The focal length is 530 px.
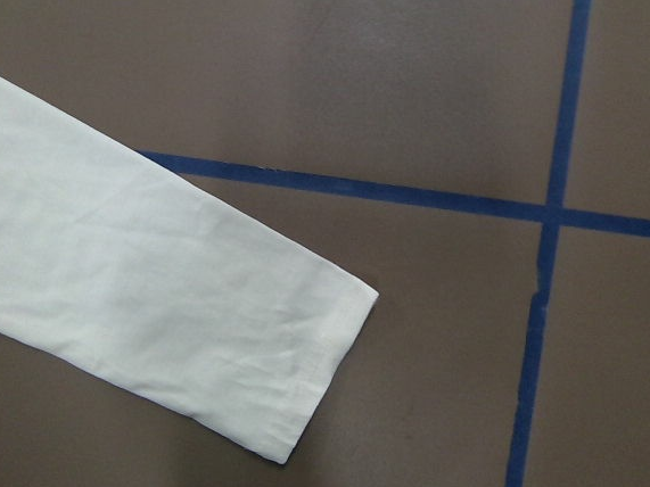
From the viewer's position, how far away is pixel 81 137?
31.0 cm

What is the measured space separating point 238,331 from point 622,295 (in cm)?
22.3

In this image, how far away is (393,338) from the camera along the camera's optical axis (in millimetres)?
311

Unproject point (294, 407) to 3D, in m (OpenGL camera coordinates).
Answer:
(-0.018, -0.095, -0.303)

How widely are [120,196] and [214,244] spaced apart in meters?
0.063

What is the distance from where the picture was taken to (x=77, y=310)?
1.013 feet

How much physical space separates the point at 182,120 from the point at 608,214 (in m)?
0.254

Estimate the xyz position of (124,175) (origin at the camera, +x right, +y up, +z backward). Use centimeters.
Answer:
(-11.8, 4.0, -30.9)

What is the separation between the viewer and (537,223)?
30.8 centimetres

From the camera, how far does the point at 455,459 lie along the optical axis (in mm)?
309

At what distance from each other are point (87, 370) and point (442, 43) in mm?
284

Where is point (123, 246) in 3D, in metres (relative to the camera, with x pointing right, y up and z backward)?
(-0.119, -0.002, -0.309)

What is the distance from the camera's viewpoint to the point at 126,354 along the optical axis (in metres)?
0.307

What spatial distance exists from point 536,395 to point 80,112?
0.317 meters

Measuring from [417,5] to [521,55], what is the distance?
2.64 inches

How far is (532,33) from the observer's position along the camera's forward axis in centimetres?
30.8

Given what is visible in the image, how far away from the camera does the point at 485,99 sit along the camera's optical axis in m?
0.308

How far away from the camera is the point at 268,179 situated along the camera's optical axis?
312mm
